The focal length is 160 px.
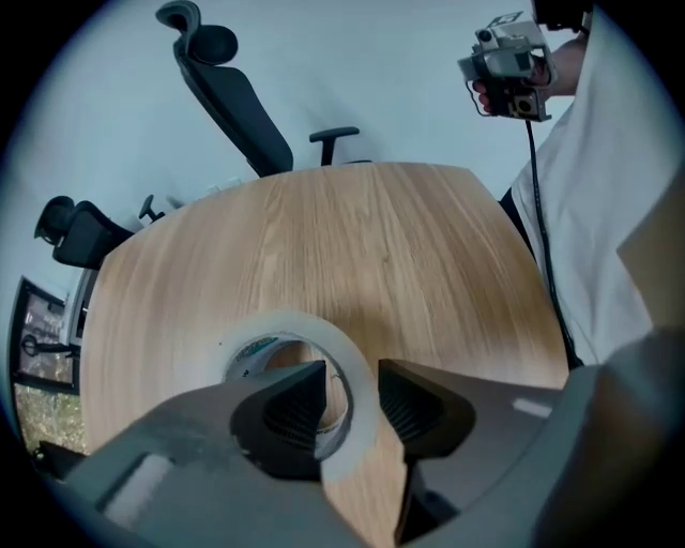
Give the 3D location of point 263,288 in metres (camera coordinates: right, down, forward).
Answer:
(-0.072, 0.011, 0.132)

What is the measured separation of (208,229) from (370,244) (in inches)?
8.43

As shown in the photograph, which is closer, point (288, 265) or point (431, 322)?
point (431, 322)

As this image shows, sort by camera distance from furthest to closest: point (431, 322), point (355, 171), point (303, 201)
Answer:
point (355, 171), point (303, 201), point (431, 322)

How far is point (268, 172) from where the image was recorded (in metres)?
0.31

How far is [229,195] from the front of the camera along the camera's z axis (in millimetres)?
211

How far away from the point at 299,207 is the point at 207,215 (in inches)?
6.01

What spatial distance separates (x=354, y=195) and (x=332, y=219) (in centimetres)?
5.2

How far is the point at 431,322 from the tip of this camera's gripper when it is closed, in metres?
0.06

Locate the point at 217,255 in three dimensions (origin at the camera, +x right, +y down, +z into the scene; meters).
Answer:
(-0.144, -0.024, 0.153)

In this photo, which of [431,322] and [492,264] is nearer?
[431,322]

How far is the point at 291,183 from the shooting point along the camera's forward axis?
0.21m

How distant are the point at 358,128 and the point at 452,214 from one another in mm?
697

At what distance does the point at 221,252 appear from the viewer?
15.4cm

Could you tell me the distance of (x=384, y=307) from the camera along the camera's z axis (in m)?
0.12

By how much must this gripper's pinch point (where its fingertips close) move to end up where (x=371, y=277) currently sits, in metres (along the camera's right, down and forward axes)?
(0.013, -0.052, 0.024)

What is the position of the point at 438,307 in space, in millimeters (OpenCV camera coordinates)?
(74, 25, 118)

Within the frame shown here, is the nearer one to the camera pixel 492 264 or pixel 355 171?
pixel 492 264

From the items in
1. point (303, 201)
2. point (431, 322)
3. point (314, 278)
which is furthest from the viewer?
point (303, 201)

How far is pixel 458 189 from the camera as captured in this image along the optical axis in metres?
0.20

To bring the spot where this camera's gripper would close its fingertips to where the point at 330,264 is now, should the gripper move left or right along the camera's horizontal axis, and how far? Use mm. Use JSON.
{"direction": "left", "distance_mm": 22}

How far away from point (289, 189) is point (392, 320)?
209mm

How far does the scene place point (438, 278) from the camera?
0.428 feet

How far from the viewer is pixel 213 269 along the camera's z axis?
0.472 ft

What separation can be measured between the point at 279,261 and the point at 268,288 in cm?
2.8

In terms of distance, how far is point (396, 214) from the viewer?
0.17m
